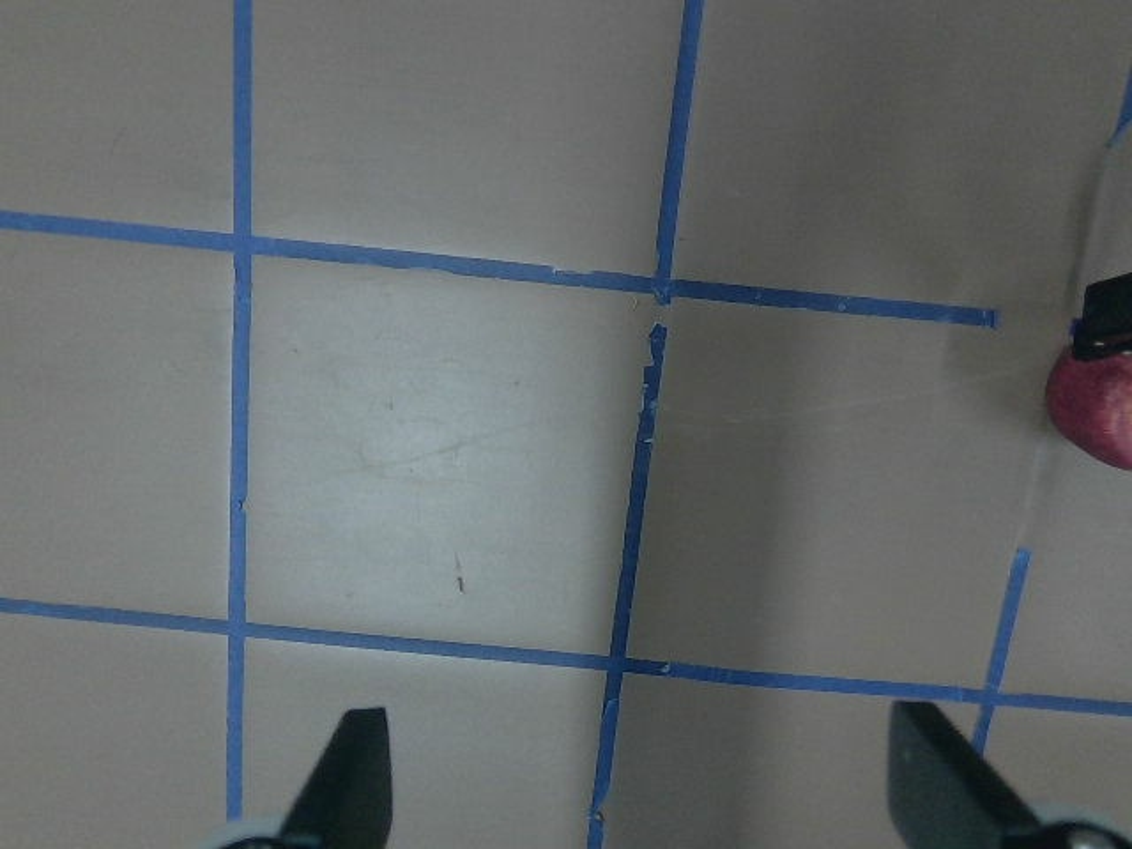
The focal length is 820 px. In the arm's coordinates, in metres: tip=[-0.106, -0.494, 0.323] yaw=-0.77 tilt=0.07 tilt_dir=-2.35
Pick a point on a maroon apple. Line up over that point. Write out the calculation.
Maroon apple: at (1086, 390)
Spot straight below the gripper: (595, 423)
Offset right in the image ≈ 0.263 m
Offset up in the image ≈ 0.019 m
Image right, in the arm's axes = (cos(yaw), sin(yaw)) = (cos(-0.77), sin(-0.77)) = (0.718, -0.696)
Image up, in the arm's axes = (-sin(yaw), cos(yaw)) = (0.696, 0.718)
Move = offset right * image right + offset up * image up = 0.263 * (0.718, -0.696) + 0.019 * (0.696, 0.718) = (0.202, -0.169) m
Target = tip + move = (-0.106, -0.494) + (0.202, -0.169) = (0.096, -0.663) m
Distance to move = sqrt(0.202^2 + (-0.169)^2) = 0.263 m
Lined up before moving (within 0.02 m)? 0.263 >= 0.02, so no
